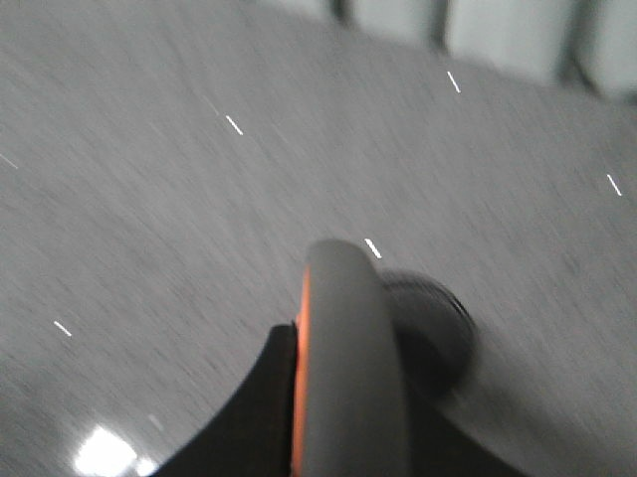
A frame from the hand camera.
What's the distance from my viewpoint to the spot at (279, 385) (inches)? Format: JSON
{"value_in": 3.3}
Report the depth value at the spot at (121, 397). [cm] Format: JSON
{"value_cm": 38.7}
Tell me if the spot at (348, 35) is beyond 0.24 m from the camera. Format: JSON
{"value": true}
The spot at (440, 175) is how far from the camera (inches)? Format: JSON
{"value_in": 18.6}
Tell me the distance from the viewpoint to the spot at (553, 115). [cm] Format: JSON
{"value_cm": 50.0}
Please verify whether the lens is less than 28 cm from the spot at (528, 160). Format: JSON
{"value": false}
